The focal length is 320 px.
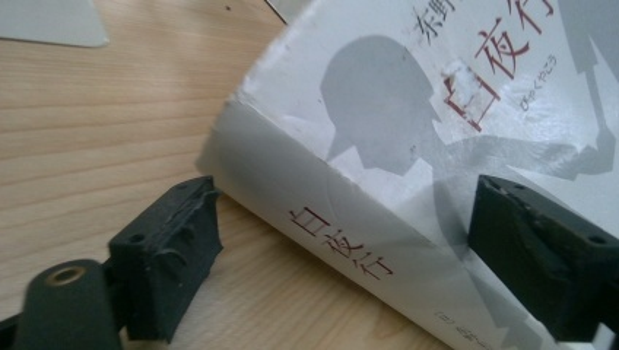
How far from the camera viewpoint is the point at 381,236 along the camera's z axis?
9.2 cm

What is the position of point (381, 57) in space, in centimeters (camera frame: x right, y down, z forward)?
(2.2, -3.6, 9.5)

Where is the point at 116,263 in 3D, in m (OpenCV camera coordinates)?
(-0.037, 0.017, 0.060)

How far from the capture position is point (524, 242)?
0.072m

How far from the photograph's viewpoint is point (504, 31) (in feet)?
0.374

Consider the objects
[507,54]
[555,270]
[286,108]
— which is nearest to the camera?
[555,270]

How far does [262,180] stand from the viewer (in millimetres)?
90

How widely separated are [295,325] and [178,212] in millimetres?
63

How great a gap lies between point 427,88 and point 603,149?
0.089m

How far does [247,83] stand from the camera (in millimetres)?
82

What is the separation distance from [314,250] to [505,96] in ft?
0.287

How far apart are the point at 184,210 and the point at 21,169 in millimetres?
65

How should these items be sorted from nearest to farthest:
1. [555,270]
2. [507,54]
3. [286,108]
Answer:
[555,270], [286,108], [507,54]

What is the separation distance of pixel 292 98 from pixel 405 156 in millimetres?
37

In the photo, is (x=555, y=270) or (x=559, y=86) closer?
(x=555, y=270)

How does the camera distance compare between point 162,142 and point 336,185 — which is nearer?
point 336,185

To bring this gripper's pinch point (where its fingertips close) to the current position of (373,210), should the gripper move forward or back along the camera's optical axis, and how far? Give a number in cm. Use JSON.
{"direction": "back", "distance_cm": 2.5}

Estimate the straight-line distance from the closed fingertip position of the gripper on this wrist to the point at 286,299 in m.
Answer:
0.042

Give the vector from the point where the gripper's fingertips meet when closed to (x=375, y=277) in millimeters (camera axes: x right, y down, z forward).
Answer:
(15, 30, 2)

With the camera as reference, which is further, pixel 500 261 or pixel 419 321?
pixel 419 321

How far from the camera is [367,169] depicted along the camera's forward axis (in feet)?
0.290

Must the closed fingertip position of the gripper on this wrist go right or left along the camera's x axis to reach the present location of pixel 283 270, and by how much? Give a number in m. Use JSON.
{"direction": "left", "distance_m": 0.019}

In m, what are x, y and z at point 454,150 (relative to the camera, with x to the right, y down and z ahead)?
(0.046, -0.008, 0.100)

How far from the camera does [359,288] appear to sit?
13.4 cm

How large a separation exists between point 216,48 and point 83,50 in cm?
7.1

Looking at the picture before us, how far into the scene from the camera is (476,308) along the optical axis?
0.097 meters

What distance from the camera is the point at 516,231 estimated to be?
0.244 ft
